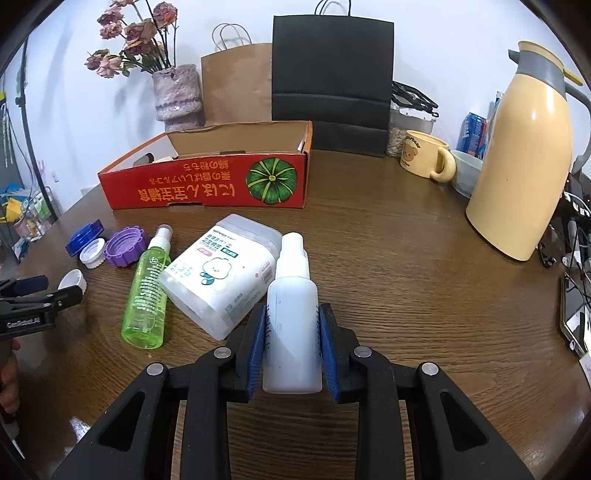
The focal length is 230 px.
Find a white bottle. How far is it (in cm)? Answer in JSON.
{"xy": [292, 364], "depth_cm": 9.3}
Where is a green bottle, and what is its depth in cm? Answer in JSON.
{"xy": [142, 329], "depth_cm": 11.9}
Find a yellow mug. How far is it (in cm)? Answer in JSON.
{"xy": [425, 157], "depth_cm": 34.9}
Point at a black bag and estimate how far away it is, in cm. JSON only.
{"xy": [333, 64], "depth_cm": 33.6}
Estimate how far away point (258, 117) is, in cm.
47.2
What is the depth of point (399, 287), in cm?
18.2
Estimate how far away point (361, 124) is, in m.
0.410
